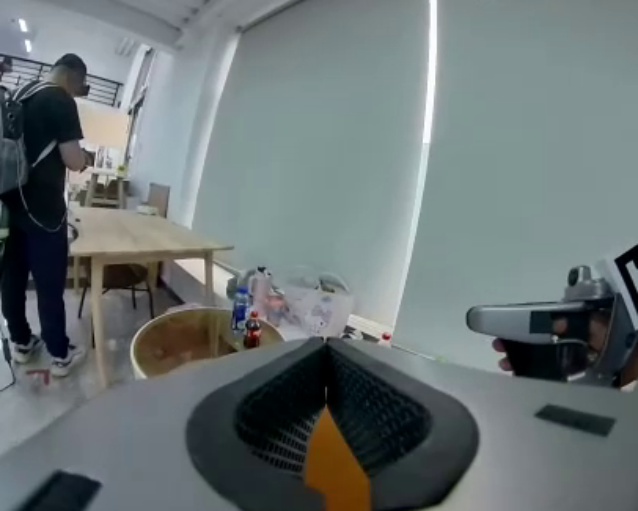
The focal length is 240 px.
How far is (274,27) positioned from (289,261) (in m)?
1.774

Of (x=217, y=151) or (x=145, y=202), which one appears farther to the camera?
(x=145, y=202)

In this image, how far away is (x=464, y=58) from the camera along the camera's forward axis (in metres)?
0.704

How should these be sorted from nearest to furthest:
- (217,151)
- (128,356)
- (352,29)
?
1. (352,29)
2. (128,356)
3. (217,151)

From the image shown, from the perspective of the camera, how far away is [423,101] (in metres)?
0.843

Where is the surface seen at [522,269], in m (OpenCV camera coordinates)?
(0.744, 0.077, 0.722)

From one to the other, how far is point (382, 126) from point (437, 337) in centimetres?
95.4

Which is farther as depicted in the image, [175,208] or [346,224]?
[175,208]

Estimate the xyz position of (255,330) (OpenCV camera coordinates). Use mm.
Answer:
(-238, 288, 883)

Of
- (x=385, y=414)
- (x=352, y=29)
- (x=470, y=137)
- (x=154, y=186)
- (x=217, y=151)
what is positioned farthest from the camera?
(x=154, y=186)

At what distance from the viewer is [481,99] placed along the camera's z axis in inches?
27.93

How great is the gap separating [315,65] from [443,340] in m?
1.590

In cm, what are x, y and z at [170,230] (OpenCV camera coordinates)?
(-96.7, -14.0, 140.3)

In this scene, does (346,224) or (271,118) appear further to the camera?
(271,118)

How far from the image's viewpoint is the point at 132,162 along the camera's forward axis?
290.0cm

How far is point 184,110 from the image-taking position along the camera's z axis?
1.746 metres

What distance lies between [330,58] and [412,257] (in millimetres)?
1171

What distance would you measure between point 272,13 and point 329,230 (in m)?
1.847

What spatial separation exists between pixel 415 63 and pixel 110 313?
2.531m

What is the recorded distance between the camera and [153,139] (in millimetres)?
2298

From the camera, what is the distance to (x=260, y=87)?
4.628ft

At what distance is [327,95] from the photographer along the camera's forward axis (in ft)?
3.639

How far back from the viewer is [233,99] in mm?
1599
